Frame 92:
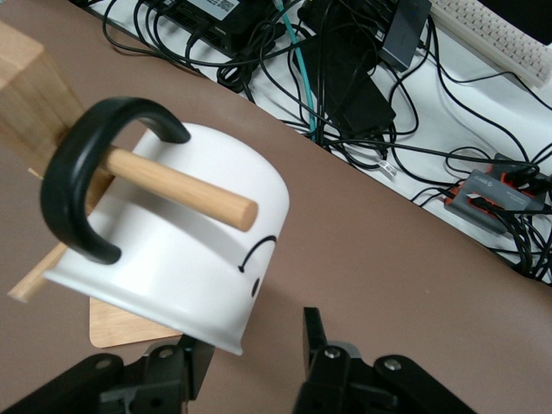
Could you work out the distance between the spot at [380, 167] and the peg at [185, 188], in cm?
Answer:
45.8
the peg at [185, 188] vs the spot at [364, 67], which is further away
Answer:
spot at [364, 67]
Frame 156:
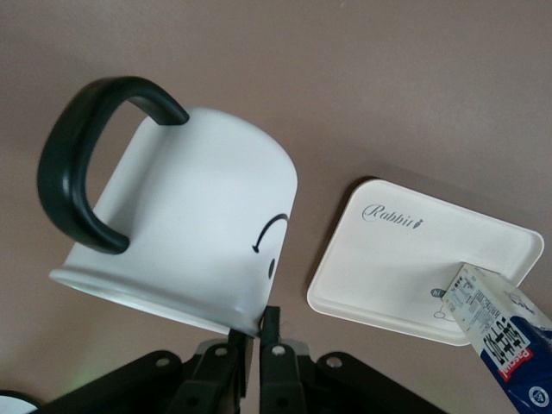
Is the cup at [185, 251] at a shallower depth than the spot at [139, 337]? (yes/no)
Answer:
yes
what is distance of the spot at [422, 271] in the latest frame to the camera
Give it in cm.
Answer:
49.9
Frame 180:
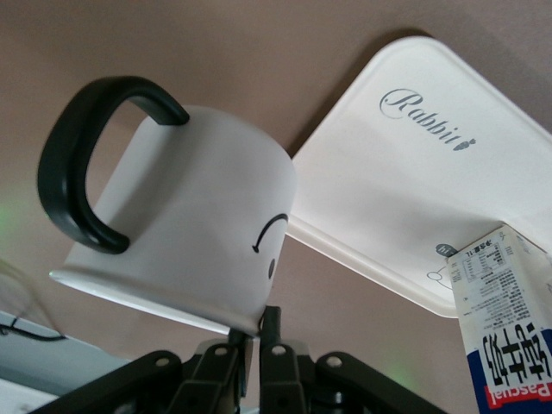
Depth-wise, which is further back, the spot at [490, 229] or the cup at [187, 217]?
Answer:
spot at [490, 229]
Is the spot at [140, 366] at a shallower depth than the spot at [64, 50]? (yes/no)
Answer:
yes
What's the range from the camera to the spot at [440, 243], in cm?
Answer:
35.7
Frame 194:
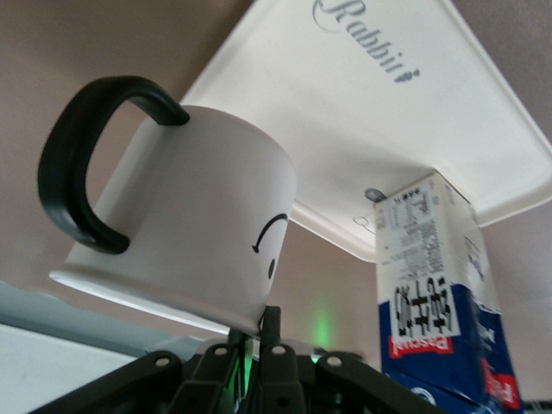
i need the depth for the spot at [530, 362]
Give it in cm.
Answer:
73.1
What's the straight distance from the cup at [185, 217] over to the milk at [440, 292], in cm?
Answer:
20.5
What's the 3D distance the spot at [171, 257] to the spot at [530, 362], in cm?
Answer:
91.1
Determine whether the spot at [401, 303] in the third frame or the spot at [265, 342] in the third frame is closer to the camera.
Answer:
spot at [265, 342] in the third frame
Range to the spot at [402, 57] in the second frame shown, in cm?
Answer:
38.2
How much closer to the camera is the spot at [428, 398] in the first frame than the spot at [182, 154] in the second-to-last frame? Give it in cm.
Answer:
4.0
